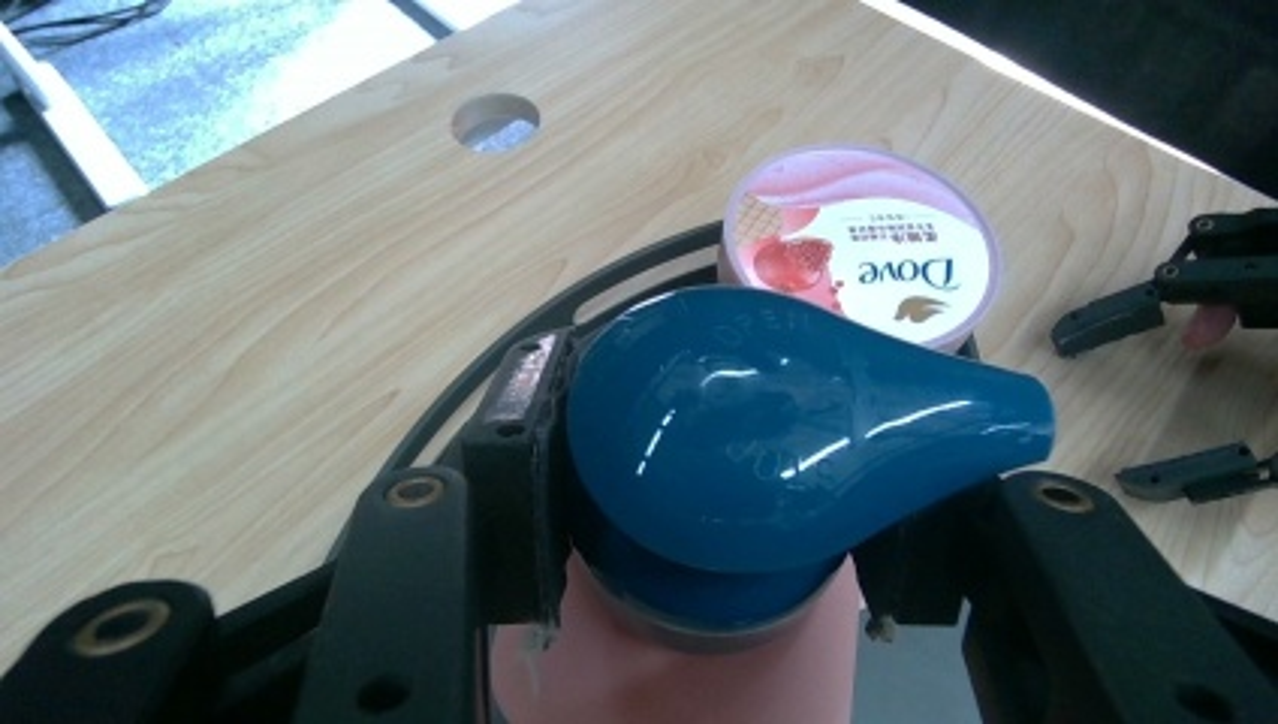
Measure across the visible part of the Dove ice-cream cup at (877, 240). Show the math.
Actual span ≈ 9.5 cm
Edges: (735, 191), (997, 282)
Apparent span = √((997 − 735)² + (282 − 191)²) = 277 px
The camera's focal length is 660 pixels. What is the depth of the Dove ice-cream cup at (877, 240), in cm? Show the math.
Distance = focal length × actual span ÷ apparent span = 660 × 9.5 ÷ 277 = 22.6 cm
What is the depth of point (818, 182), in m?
0.241
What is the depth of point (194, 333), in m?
0.291
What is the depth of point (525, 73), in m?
0.390
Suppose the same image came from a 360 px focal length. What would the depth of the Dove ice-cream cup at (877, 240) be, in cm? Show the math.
Distance = focal length × actual span ÷ apparent span = 360 × 9.5 ÷ 277 = 12.3 cm
